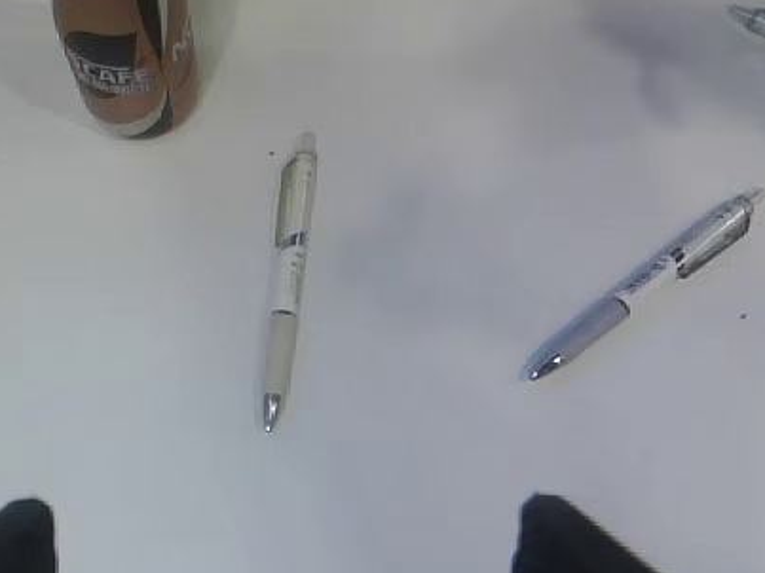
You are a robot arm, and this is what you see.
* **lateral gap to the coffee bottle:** Left by 63 mm.
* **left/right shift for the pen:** Right by 6 mm.
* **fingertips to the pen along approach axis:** 308 mm.
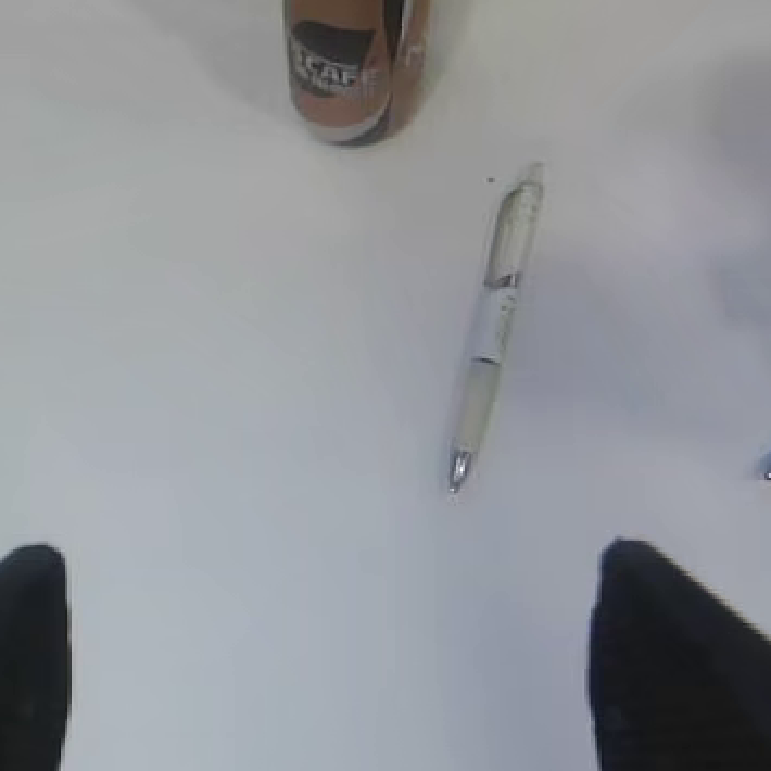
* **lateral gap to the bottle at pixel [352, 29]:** Right by 11 mm.
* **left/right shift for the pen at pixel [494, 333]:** Right by 70 mm.
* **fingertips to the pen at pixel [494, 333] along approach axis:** 300 mm.
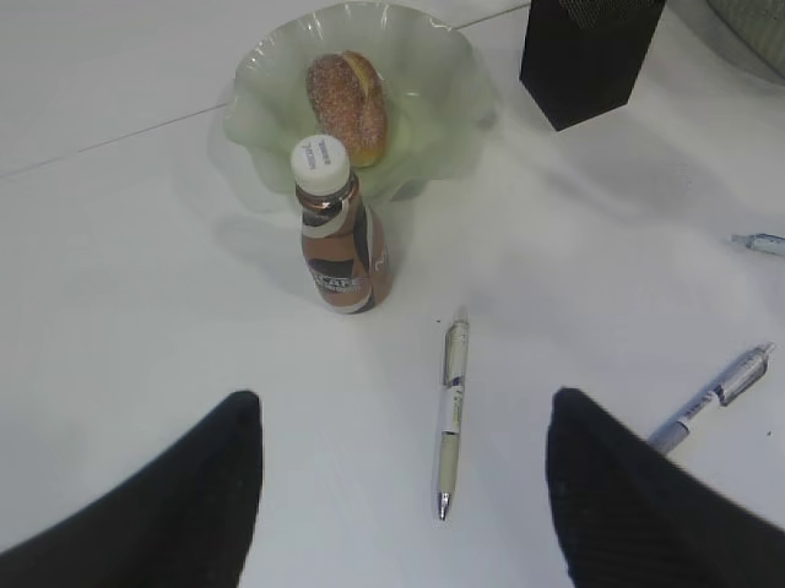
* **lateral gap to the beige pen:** Right by 36 mm.
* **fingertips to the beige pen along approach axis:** 251 mm.
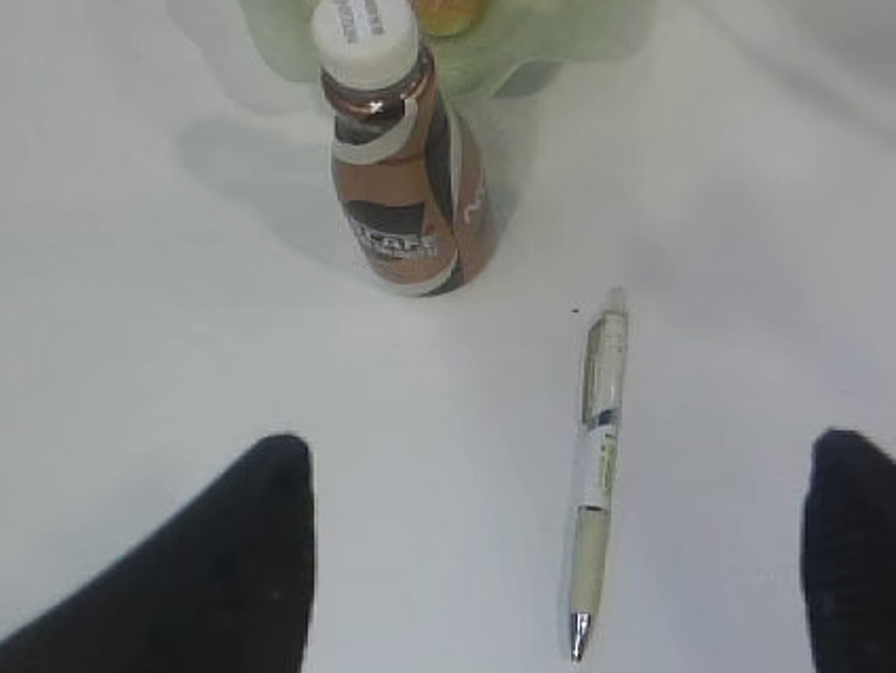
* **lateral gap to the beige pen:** Right by 17 mm.
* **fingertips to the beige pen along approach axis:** 247 mm.
